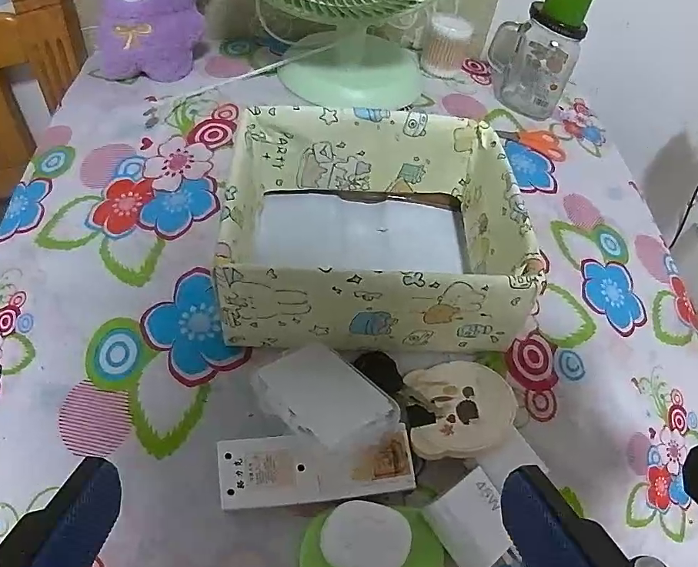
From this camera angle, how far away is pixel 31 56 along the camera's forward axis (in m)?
0.477

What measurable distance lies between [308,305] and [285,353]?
2.74 inches

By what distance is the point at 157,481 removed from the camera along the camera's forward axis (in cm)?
26.8

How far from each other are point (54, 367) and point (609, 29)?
2.676 feet

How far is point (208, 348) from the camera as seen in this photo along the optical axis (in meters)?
0.325

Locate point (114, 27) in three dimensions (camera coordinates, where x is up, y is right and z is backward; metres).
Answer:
(0.302, -0.258, -0.436)

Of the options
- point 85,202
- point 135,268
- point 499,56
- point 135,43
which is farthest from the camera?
point 499,56

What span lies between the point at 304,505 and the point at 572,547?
0.231m

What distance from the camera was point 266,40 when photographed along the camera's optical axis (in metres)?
0.570

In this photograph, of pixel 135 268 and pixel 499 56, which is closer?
pixel 135 268

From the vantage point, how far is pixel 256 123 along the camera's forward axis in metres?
0.333

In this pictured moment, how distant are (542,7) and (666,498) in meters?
0.516

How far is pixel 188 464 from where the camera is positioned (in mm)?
278

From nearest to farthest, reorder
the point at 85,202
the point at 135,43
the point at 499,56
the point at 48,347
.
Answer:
1. the point at 48,347
2. the point at 85,202
3. the point at 135,43
4. the point at 499,56

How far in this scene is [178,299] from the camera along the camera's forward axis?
343 mm

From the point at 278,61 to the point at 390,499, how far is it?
0.505 metres

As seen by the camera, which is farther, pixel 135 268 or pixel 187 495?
pixel 135 268

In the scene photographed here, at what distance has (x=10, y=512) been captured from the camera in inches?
9.20

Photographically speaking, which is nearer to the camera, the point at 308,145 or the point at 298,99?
the point at 308,145

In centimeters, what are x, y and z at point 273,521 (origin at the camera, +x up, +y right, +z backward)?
(-14.8, -4.5, -26.6)

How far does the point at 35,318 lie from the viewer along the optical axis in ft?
1.037

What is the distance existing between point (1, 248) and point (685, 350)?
0.665 m

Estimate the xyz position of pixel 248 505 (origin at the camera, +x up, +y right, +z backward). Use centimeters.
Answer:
(-13.1, -5.8, -25.3)
